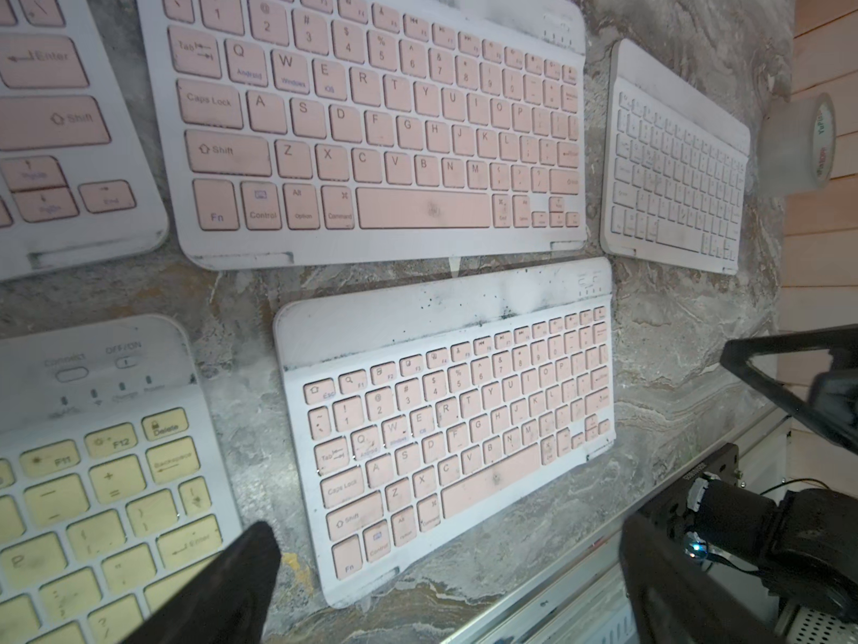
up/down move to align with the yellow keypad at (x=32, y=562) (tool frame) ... 3.6cm down.
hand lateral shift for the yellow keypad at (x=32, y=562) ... 14.5cm to the left.
